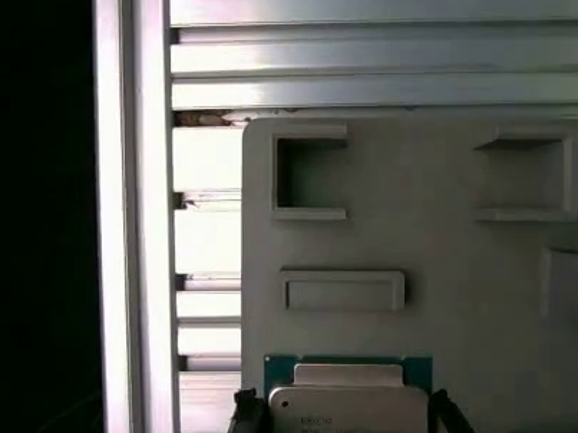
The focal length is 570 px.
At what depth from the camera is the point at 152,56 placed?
276 millimetres

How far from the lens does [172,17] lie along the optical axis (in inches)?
10.86

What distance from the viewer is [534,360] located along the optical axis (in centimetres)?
26.1

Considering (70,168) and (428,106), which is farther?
(70,168)

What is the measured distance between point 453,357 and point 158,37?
207mm

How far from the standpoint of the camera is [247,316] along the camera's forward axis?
268 mm

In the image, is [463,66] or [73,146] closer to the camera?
[463,66]

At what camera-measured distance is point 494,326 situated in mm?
262

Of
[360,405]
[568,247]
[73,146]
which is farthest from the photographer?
[73,146]

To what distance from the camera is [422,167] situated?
10.33 inches

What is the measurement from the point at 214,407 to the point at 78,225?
900mm

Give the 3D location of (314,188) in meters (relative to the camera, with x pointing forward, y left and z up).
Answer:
(0.266, -0.012, 0.013)

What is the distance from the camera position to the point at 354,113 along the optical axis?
272 millimetres

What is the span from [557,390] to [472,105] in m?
0.14

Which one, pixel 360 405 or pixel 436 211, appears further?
pixel 436 211

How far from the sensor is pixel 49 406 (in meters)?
1.12

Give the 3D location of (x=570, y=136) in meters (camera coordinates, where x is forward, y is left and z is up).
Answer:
(0.220, -0.111, 0.031)

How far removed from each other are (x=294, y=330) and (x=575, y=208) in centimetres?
13.2

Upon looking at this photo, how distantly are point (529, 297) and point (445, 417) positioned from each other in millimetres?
142

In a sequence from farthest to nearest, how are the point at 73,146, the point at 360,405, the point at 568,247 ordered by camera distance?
1. the point at 73,146
2. the point at 568,247
3. the point at 360,405

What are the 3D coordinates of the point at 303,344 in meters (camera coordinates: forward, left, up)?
(0.265, -0.007, -0.060)

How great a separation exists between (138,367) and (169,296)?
0.130ft

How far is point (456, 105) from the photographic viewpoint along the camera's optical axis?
10.57 inches
